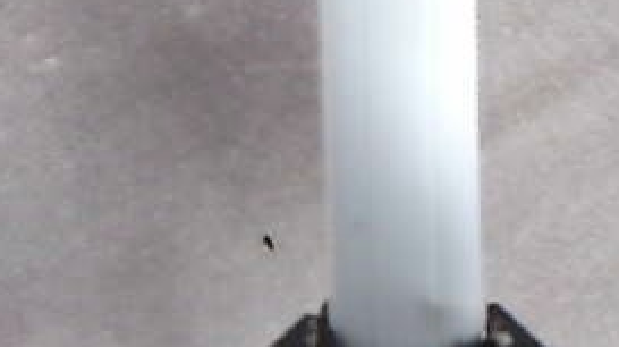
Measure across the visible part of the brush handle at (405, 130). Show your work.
Real size ≈ 1.8 cm
Edges: (323, 133), (477, 128)
Size in the image = √((477 - 323)² + (133 - 128)²) = 154 px
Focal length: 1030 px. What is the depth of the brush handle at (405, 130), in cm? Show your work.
Depth = focal length × real size / size in the image = 1030 × 1.8 / 154 = 12.0 cm
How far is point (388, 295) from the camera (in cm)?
11.5
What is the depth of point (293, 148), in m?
0.347
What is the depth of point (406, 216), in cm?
11.4
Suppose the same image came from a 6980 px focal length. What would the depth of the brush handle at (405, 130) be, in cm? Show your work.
Depth = focal length × real size / size in the image = 6980 × 1.8 / 154 = 81.6 cm
